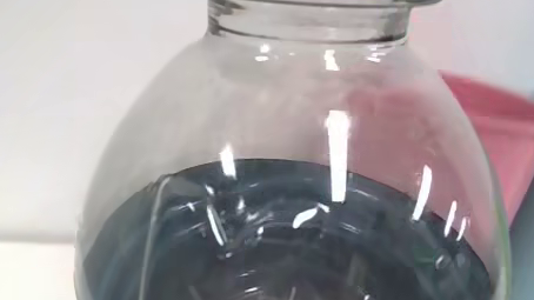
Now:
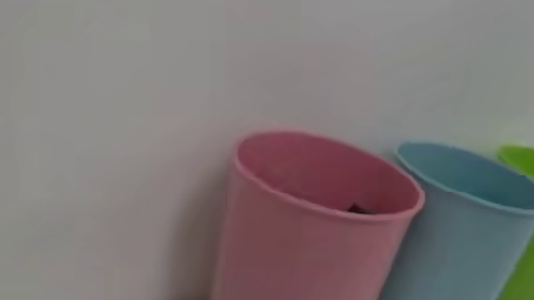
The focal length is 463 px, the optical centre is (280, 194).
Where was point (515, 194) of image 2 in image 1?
out of view
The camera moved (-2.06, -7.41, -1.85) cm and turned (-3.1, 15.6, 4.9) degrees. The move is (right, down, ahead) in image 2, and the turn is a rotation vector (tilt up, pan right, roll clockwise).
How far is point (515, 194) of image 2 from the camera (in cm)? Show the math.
Same point in image 1: out of view, so can't triangulate
Depth by eye ≈ 49.3 cm
